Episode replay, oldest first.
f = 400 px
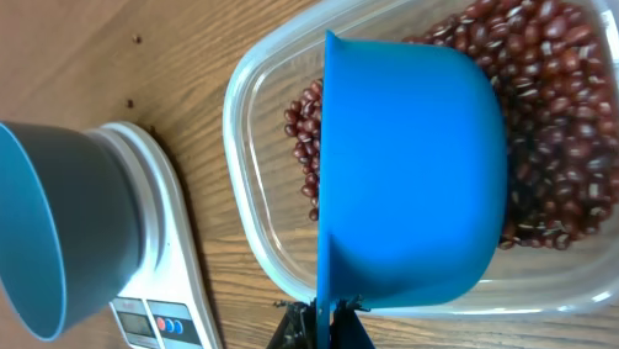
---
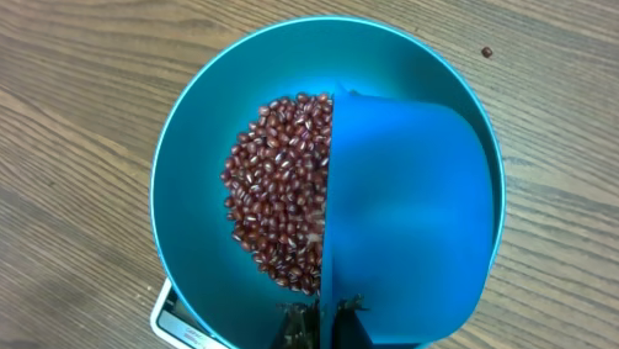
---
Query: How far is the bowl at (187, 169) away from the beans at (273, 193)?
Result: It comes to 4.9 cm.
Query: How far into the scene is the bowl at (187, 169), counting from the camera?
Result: Somewhere near 21.7 cm.
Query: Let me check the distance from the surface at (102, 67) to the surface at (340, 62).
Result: Around 21.2 cm.
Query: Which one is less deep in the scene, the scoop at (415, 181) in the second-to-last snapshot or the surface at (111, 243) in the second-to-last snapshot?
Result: The scoop at (415, 181) in the second-to-last snapshot, by the look of it.
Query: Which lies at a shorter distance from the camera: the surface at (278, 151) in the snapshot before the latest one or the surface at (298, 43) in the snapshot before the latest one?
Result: The surface at (298, 43) in the snapshot before the latest one is closer to the camera.
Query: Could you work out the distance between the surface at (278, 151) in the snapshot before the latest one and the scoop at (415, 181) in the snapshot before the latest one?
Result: 10.7 cm
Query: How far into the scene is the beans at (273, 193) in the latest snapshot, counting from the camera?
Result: Around 23.3 cm.
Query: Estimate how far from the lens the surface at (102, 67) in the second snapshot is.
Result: 32.7 cm, roughly.
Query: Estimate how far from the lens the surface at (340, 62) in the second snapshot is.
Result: It's about 22.0 cm away.
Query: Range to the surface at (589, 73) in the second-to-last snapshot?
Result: Approximately 12.1 cm.
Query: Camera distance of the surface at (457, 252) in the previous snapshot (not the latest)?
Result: Estimated at 10.3 cm.
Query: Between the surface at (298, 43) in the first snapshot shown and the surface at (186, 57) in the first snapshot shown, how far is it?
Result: 18.1 cm or so.
